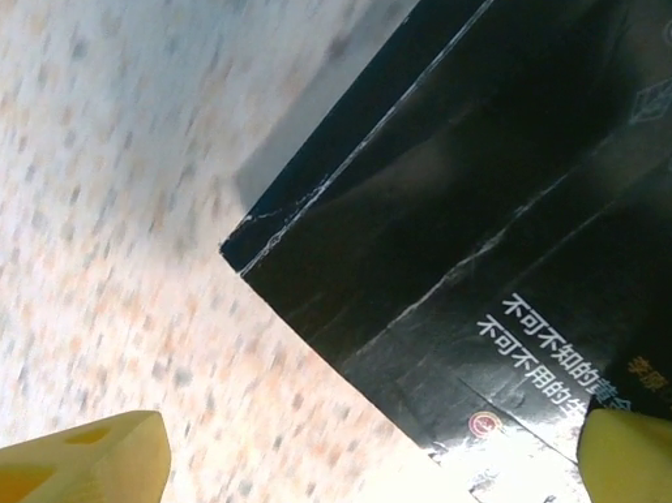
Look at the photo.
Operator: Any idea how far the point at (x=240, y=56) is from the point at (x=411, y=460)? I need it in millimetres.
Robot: 97 mm.
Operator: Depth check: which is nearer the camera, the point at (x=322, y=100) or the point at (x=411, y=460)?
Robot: The point at (x=322, y=100).
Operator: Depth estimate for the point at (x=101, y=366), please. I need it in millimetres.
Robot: 142 mm.
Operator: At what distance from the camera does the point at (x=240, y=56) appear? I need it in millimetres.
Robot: 101 mm.
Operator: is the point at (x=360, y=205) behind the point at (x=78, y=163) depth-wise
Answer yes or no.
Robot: No.
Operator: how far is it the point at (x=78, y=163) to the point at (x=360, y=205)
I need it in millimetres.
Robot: 75 mm.
